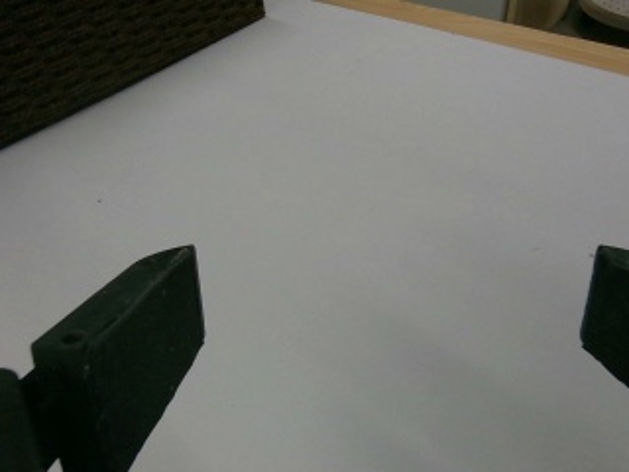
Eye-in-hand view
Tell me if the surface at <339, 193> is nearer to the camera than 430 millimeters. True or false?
true
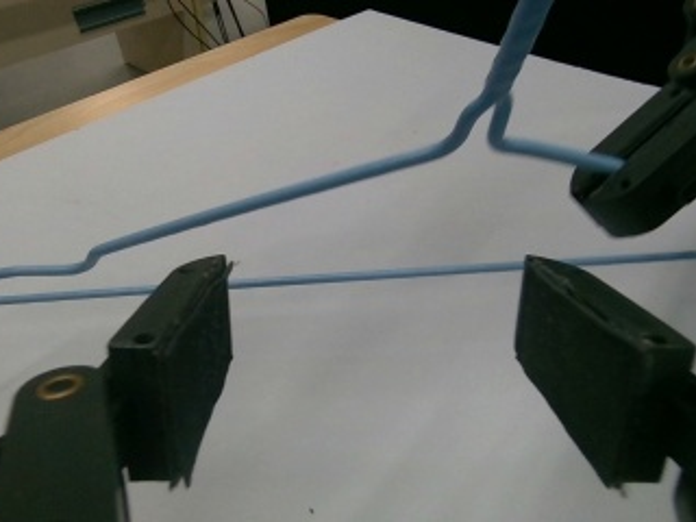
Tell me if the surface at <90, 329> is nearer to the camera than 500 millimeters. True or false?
true
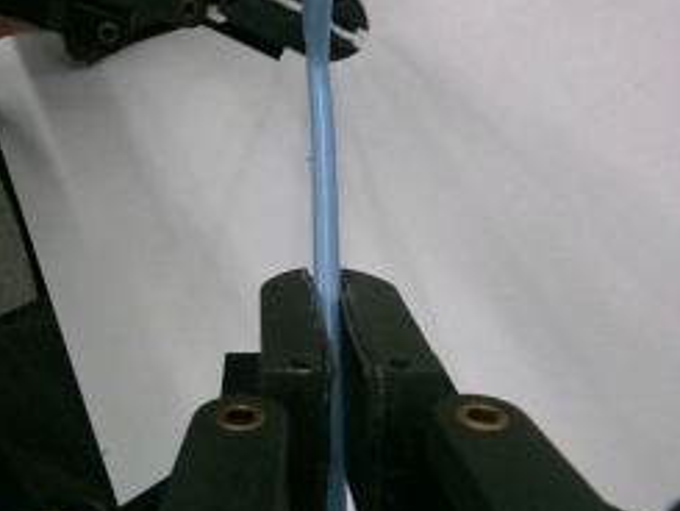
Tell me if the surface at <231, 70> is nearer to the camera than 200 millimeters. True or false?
false
